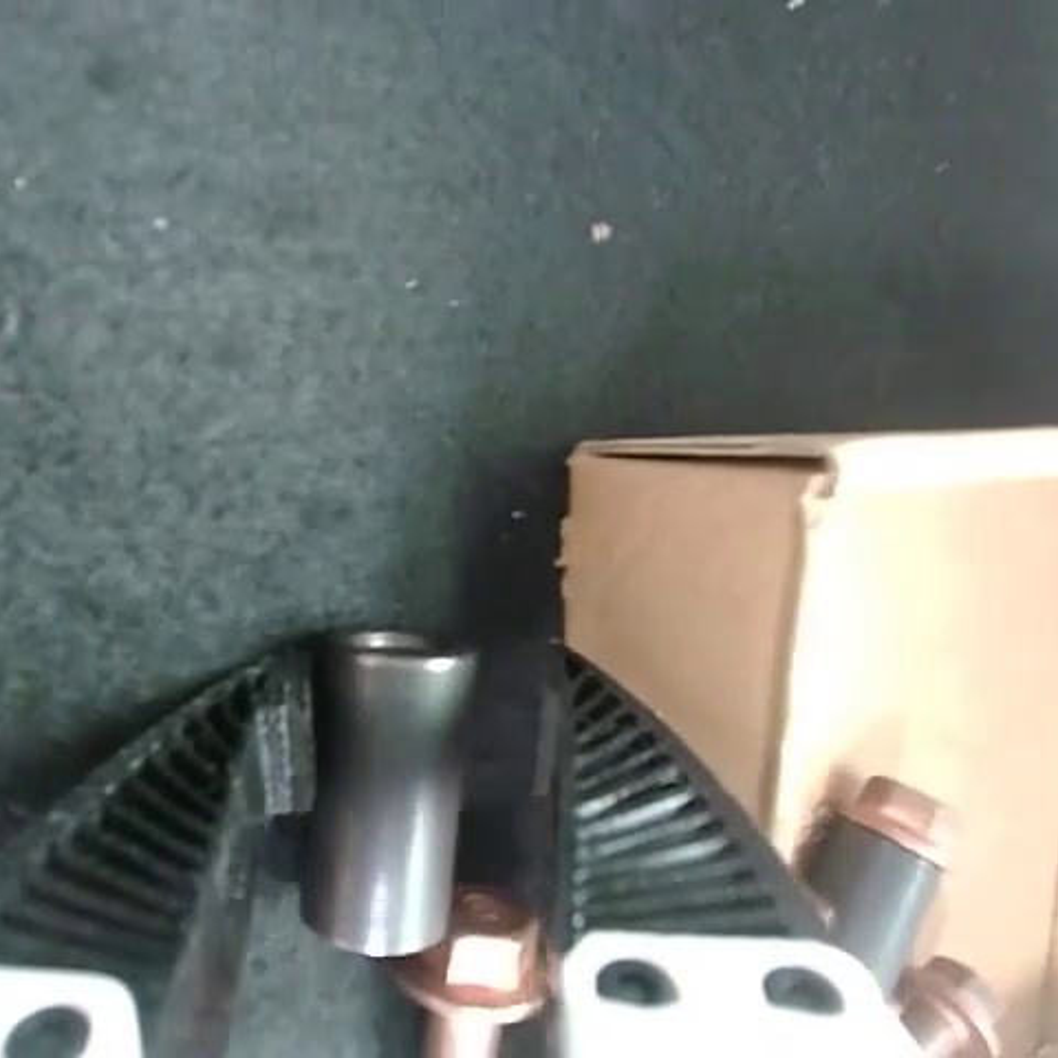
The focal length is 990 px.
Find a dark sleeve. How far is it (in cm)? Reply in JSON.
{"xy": [389, 781], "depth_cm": 12.0}
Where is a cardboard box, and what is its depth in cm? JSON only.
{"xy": [898, 596], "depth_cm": 18.7}
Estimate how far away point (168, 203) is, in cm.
11.5
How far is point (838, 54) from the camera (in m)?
0.162
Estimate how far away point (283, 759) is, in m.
0.120
